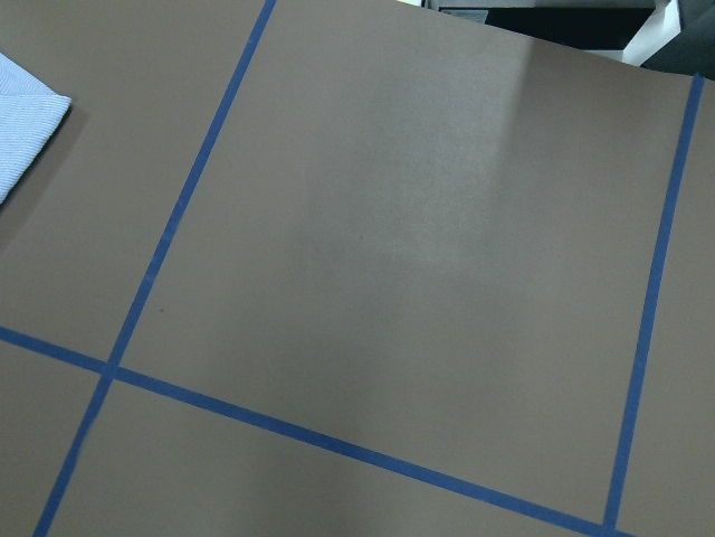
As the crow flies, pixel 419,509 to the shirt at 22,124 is 465 mm.
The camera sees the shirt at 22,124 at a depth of 455 mm.
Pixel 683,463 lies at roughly 394 mm from the camera.
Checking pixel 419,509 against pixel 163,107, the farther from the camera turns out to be pixel 163,107.
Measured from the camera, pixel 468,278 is 428 mm away.
